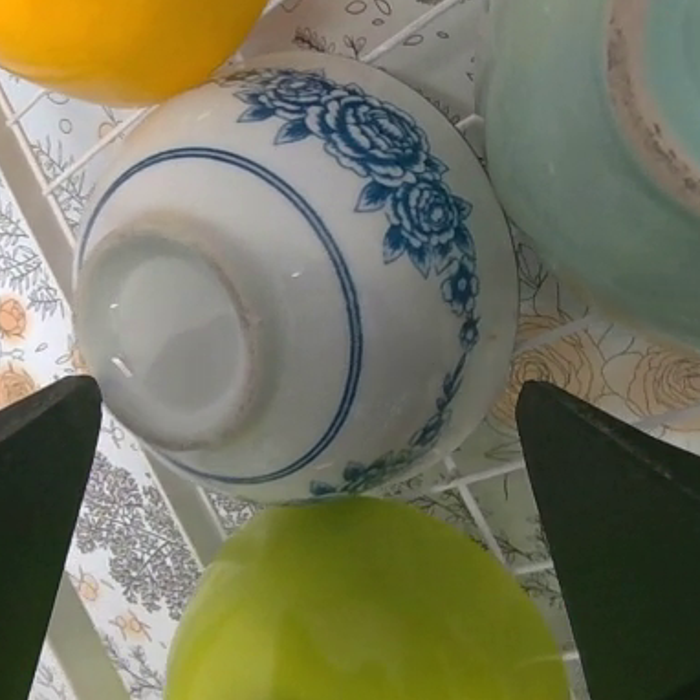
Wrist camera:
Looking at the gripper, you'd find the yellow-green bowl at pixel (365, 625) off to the right in this shot.
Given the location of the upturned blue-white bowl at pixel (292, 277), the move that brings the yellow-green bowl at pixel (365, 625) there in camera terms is 2 centimeters left, 8 centimeters up and 2 centimeters back.
